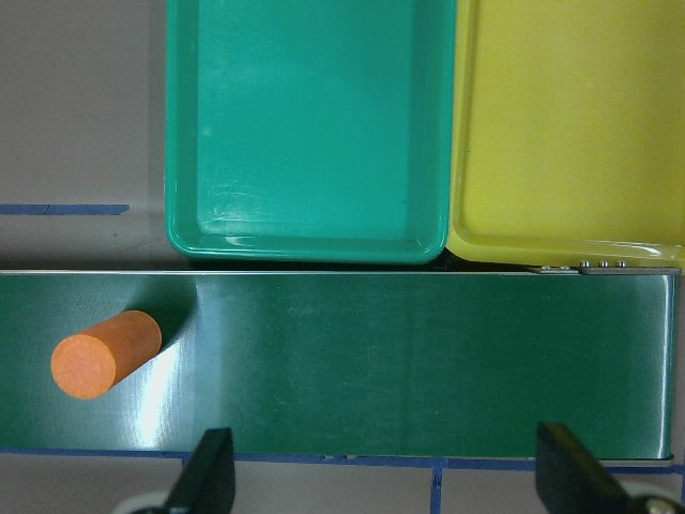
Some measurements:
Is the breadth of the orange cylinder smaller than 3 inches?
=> Yes.
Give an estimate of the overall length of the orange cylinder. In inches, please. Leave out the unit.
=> 3.3
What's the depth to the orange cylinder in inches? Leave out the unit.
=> 13.0
